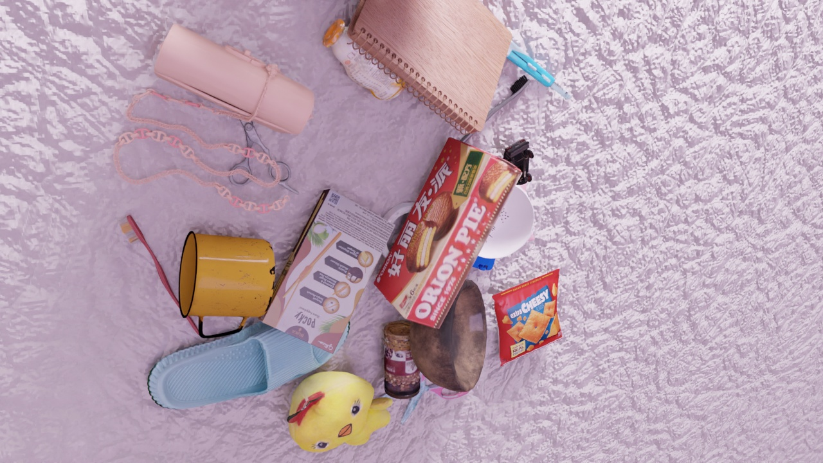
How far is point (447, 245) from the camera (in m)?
0.758
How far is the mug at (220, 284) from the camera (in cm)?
70.8
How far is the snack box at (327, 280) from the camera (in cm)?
76.5
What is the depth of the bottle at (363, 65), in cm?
70.7
